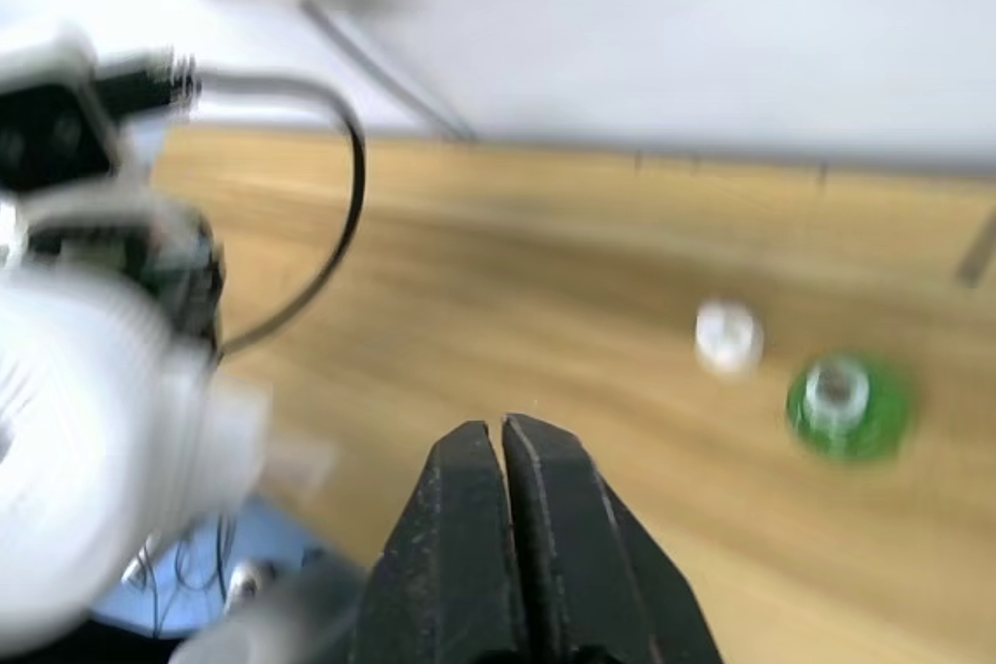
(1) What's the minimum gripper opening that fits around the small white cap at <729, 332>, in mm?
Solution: Probably around 31 mm.
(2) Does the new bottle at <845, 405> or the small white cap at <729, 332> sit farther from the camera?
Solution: the small white cap
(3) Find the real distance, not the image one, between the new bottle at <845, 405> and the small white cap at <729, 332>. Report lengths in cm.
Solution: It comes to 6.4 cm.
